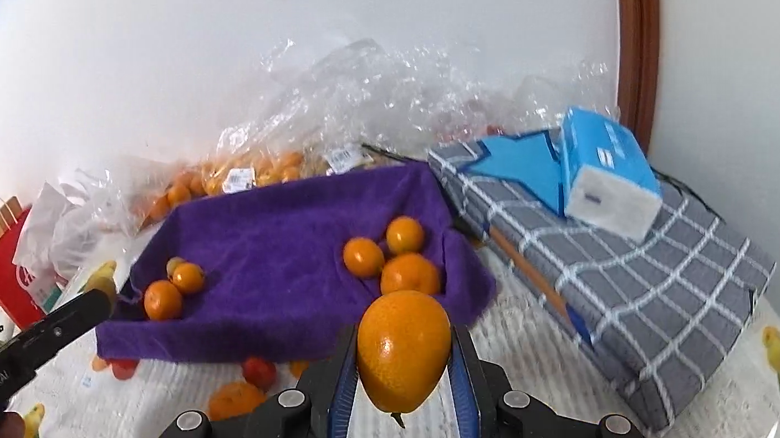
1. Starting at the camera, which would the arm touch after the shorter straight move, the large orange located at column 404, row 341 or the small red fruit located at column 260, row 372?
the large orange
2. Would a gripper entering from the right border of the photo reach the small red fruit located at column 260, row 372 sooner than one entering from the left border?
no
3. For the large orange located at column 404, row 341 and the oval orange fruit located at column 362, row 257 to be equally far from the camera by moving only the large orange located at column 404, row 341, should the large orange located at column 404, row 341 go toward the camera or away from the camera?
away from the camera
4. If the photo were rotated 180 degrees, which side of the small red fruit located at column 260, row 372 would the large orange located at column 404, row 341 be on, right or left?
left
